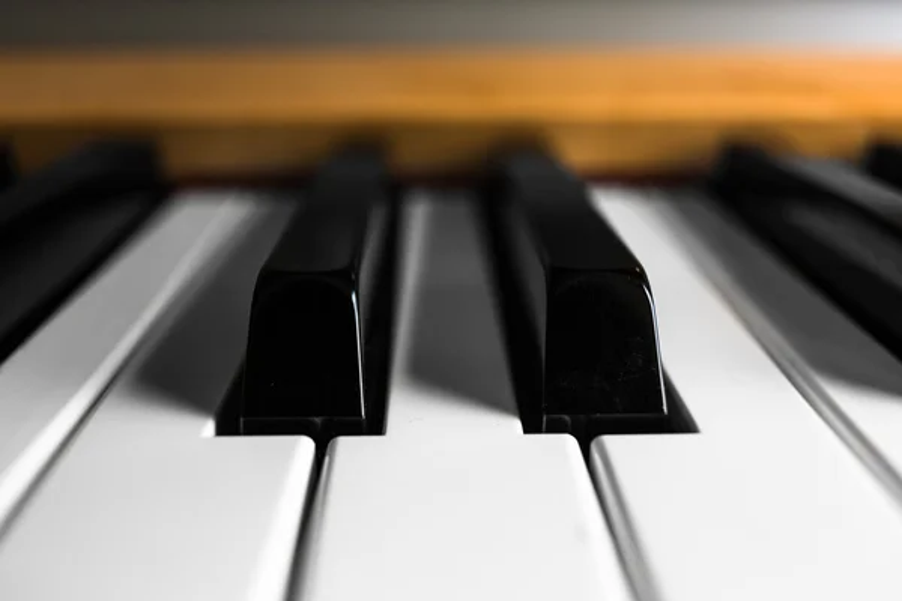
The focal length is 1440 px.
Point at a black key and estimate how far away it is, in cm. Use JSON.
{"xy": [572, 305], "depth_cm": 17.6}
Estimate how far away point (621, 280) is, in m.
0.18
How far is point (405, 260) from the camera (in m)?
0.22
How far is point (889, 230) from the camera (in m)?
0.21
